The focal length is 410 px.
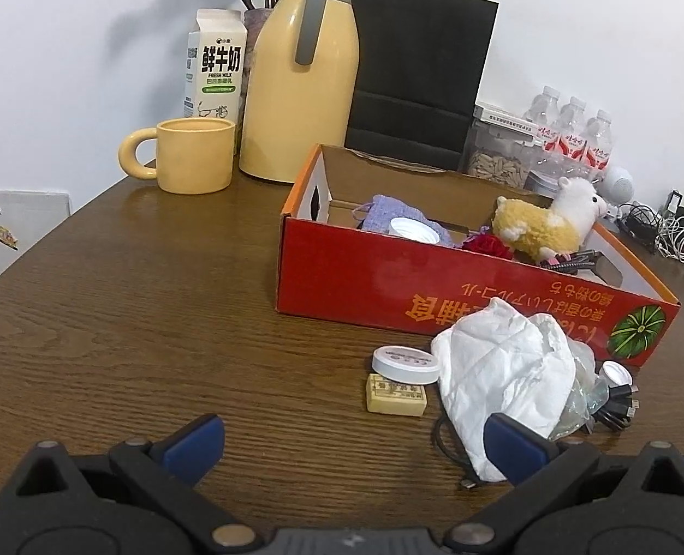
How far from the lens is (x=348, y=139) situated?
624mm

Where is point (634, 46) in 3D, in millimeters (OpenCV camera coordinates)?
(583, -495, 571)

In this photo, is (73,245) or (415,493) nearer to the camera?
(415,493)

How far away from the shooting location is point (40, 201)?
2.610 feet

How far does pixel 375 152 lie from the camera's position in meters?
0.630

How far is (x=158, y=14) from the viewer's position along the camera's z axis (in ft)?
2.007

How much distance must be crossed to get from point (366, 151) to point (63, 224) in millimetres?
453

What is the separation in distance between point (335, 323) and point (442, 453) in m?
0.117

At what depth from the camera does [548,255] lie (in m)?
0.389

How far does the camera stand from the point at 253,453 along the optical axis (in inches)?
7.07

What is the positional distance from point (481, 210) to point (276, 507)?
40.8cm

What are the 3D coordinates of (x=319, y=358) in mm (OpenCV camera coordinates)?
(-14, 49, 245)

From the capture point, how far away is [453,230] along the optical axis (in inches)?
18.49

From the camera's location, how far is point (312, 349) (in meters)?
0.251

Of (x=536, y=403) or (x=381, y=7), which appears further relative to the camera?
(x=381, y=7)

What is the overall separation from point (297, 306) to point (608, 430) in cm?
23.4

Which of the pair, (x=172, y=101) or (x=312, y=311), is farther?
(x=172, y=101)

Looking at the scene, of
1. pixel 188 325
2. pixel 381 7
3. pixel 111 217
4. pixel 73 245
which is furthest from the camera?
pixel 381 7

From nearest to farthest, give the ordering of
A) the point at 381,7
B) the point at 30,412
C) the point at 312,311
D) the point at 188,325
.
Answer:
the point at 30,412 < the point at 188,325 < the point at 312,311 < the point at 381,7

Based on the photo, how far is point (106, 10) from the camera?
23.45 inches

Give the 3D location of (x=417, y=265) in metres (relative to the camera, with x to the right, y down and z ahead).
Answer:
(0.046, -0.008, 0.249)

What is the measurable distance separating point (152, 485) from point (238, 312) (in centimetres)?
20.7

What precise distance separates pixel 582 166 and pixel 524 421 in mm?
682
